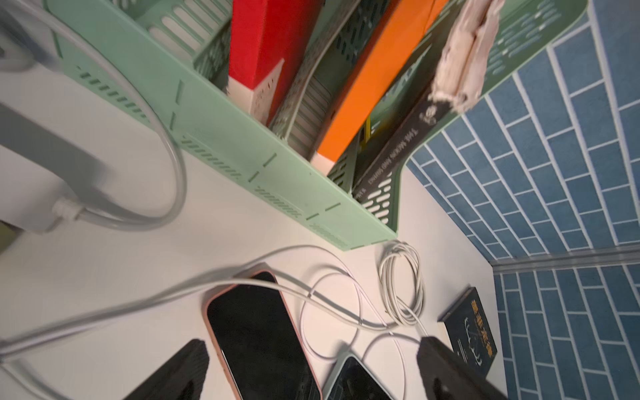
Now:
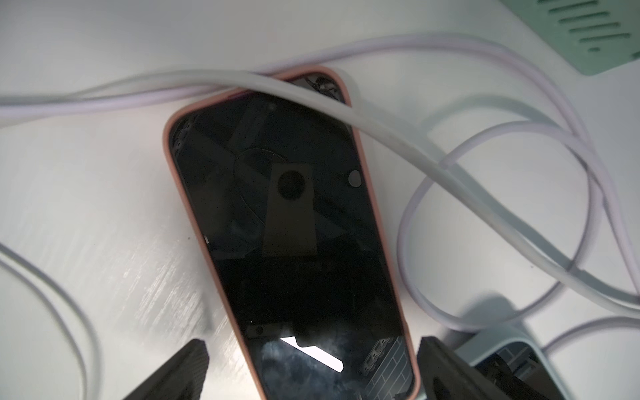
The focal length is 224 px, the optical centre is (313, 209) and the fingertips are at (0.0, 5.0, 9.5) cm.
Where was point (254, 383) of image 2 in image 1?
out of view
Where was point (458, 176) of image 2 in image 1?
[316, 296]
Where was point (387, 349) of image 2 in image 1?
[308, 387]
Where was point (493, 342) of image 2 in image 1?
[343, 362]
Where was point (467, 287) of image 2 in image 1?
[329, 341]
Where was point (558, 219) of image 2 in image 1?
[350, 302]
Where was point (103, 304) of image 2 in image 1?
out of view
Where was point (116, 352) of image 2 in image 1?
out of view
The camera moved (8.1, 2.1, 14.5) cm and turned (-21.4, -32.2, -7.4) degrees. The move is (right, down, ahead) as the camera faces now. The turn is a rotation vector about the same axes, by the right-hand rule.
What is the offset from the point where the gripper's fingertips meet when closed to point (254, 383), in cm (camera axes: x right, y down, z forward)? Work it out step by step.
Match in image 1: out of view, so can't triangulate
Depth ≈ 10.4 cm
Right of the camera ≈ -2.8 cm
Down from the camera ≈ 7.5 cm
From the fingertips = (right, down, depth) - fingertips = (-2.8, 7.5, 10.4) - (0.0, 5.0, 9.5) = (-2.8, 2.5, 0.9) cm
Between the fingers? no
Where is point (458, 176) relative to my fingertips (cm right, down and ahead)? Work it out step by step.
Match in image 1: (316, 296)
Lens distortion: small, but non-square pixels can throw off triangulation
Depth ≈ 10.7 cm
Right of the camera = (x - centre x) * depth / focal length = (458 - 313) * 10.7 / 224 = 6.9 cm
Down from the camera = (y - centre y) * depth / focal length = (176 - 209) * 10.7 / 224 = -1.6 cm
From the fingertips = (right, down, depth) - fingertips = (6.9, -1.6, 10.7) - (0.0, 5.0, 9.5) = (6.9, -6.6, 1.2) cm
Between the fingers? no
